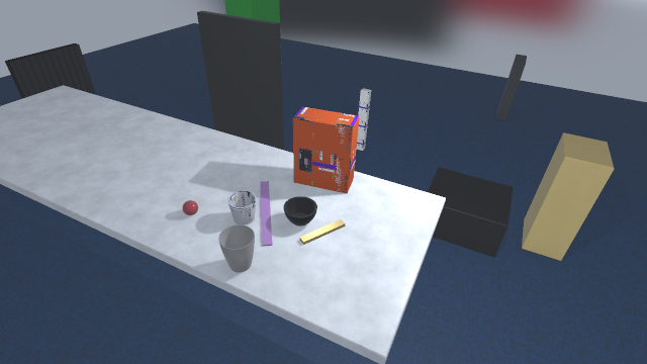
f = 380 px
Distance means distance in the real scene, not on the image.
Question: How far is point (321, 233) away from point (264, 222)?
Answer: approx. 0.155 m

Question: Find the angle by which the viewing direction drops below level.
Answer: approx. 36 deg

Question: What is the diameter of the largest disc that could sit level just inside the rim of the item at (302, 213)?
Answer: approx. 0.078 m

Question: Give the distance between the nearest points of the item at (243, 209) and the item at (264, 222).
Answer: approx. 0.016 m

